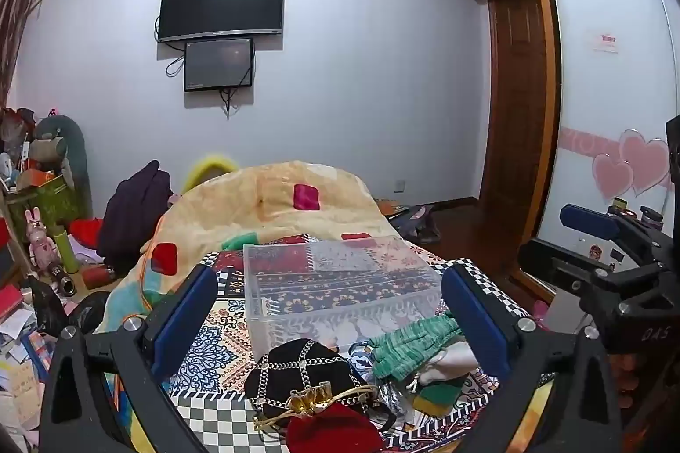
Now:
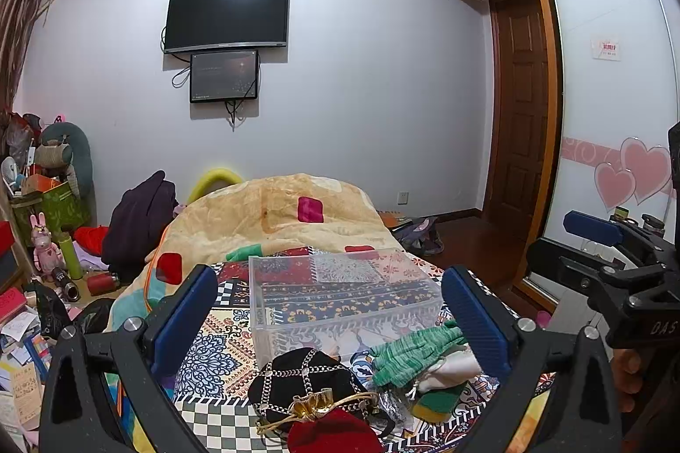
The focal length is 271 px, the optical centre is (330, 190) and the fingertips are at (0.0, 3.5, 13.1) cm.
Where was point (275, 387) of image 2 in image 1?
[272, 380]
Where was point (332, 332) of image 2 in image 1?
[330, 323]
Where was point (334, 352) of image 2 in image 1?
[332, 343]
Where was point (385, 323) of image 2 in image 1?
[384, 313]
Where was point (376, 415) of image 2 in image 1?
[376, 408]
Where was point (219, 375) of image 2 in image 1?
[215, 369]
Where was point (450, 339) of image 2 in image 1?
[451, 329]
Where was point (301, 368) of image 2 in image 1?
[298, 361]
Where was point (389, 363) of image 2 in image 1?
[389, 354]
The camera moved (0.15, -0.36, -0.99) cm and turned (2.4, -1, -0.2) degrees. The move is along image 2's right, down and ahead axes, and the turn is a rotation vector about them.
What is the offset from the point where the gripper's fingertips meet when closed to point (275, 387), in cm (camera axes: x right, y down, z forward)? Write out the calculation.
Match in image 1: (272, 380)
Lens distortion: too large to triangulate
Estimated depth ≈ 20.2 cm
Right of the camera ≈ -5.2 cm
Down from the camera ≈ 18.7 cm
From the fingertips = (right, down, depth) - fingertips = (-5.2, 18.7, 20.2) - (0.0, 3.5, 13.1) = (-5.2, 15.2, 7.1) cm
Between the fingers? no
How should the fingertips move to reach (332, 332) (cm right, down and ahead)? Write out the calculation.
Match in image 1: (330, 323)
Lens distortion: too large to triangulate
Estimated depth ≈ 27.8 cm
Right of the camera ≈ 0.2 cm
Down from the camera ≈ 16.3 cm
From the fingertips = (right, down, depth) - fingertips = (0.2, 16.3, 27.8) - (0.0, 3.5, 13.1) = (0.2, 12.8, 14.7) cm
Between the fingers? no
